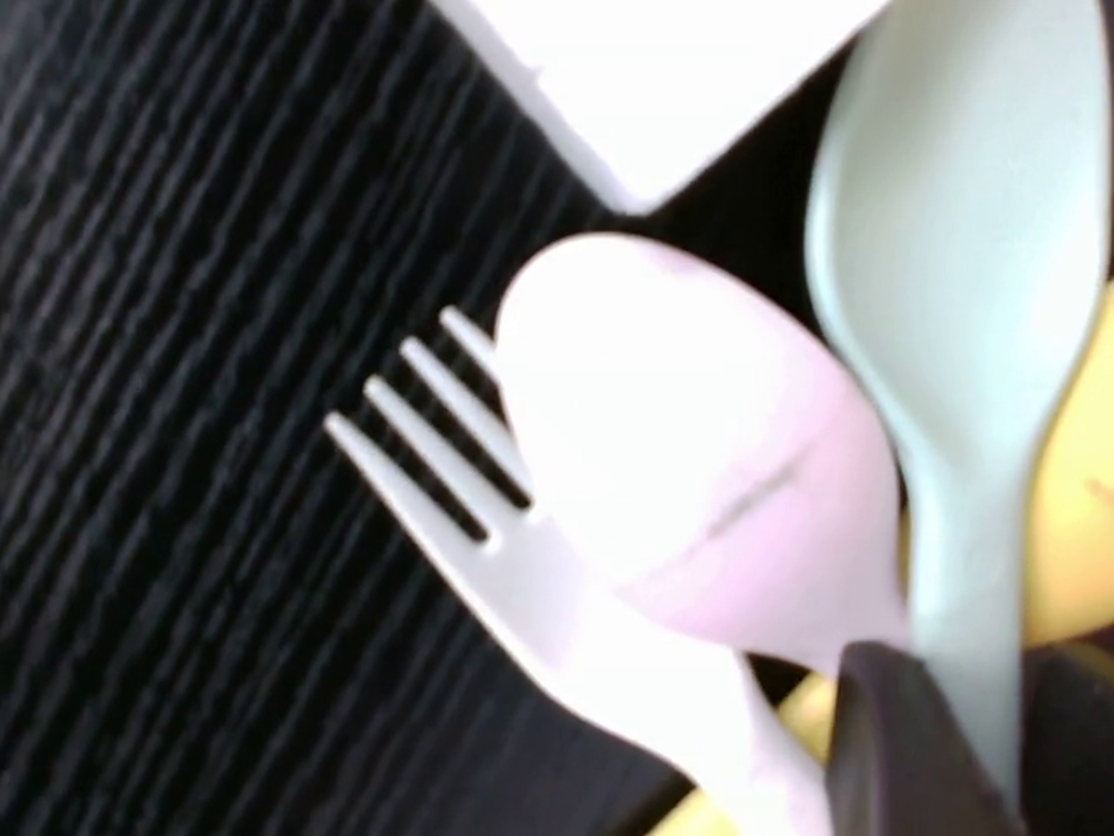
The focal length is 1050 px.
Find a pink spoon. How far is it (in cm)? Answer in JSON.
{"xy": [709, 460], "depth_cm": 11.2}
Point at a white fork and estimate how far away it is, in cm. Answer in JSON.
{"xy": [658, 688], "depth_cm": 12.5}
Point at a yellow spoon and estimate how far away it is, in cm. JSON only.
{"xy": [1069, 601], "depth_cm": 11.7}
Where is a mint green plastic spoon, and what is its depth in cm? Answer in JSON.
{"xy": [958, 239], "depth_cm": 11.9}
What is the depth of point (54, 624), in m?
0.132
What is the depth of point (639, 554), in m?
0.114
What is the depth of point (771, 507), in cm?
11.2
